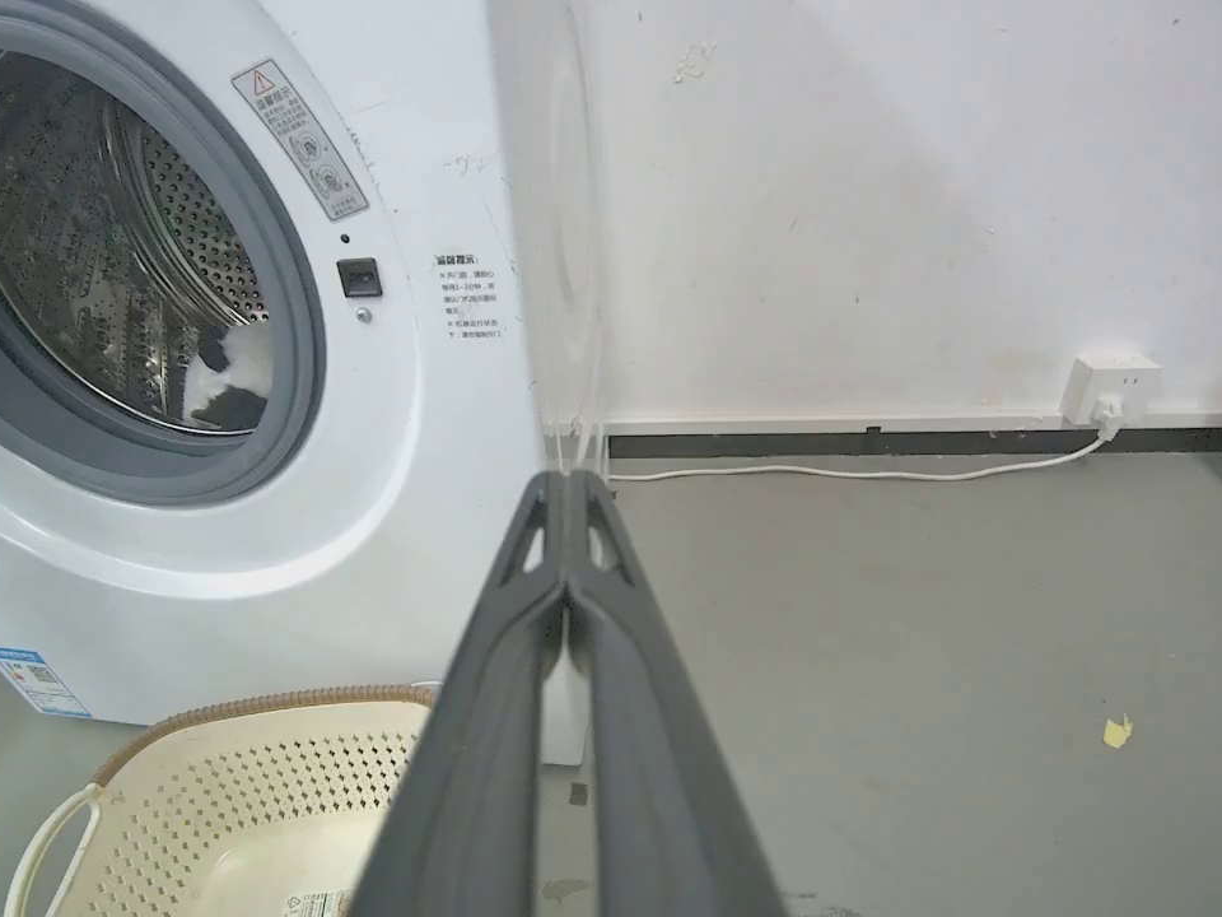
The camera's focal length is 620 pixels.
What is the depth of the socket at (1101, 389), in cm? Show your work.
True size ~ 11.8 cm
Edge pixels: (1066, 388), (1160, 391)
Size in pixels = sqrt((1160 - 1066)**2 + (391 - 388)**2) = 94 px
Distance from the camera = focal length * true size / size in pixels = 620 * 11.8 / 94 = 77.8 cm
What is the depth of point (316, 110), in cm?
31.0
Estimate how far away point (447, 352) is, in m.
0.35
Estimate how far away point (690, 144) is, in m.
0.76
